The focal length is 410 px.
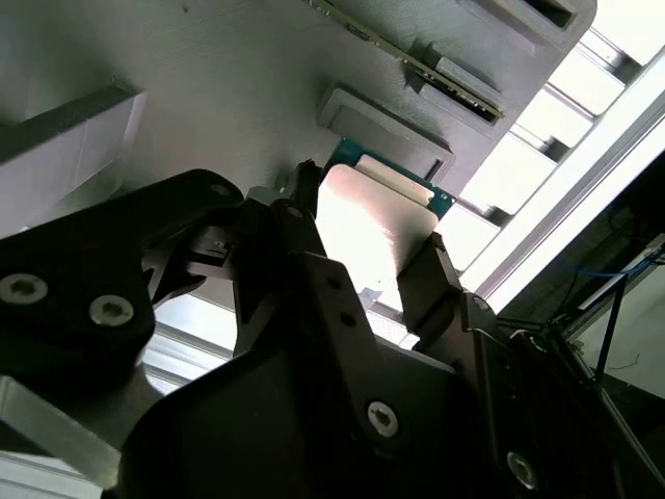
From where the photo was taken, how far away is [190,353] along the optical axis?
0.850 ft

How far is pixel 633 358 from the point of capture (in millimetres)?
1209

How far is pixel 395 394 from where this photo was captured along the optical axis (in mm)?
69

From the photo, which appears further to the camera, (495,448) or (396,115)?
(396,115)

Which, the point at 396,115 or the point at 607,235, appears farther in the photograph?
the point at 607,235

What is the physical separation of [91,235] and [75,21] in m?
0.125

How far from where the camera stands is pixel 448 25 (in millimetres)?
153

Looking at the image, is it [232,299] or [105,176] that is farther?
[232,299]

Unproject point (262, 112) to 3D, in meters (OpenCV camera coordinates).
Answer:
(-0.029, -0.056, 0.172)

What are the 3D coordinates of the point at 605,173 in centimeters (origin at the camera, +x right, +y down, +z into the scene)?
(12.8, -3.5, 19.0)

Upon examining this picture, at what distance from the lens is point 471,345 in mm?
99

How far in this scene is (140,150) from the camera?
0.595 feet

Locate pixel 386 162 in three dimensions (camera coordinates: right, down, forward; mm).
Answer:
(18, -29, 139)

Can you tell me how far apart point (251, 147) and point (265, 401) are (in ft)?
0.443

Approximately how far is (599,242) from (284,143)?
4.025 feet

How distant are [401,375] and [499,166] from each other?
13.9cm

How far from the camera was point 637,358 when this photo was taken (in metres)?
1.209

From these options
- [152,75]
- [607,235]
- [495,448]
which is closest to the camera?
[495,448]

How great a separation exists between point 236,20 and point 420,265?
0.374 feet

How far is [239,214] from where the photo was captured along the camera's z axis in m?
0.111

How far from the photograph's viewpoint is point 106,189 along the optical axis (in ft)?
0.629

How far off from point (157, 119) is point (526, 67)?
15.2cm

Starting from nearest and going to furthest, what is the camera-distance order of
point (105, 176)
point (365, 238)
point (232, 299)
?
1. point (365, 238)
2. point (105, 176)
3. point (232, 299)
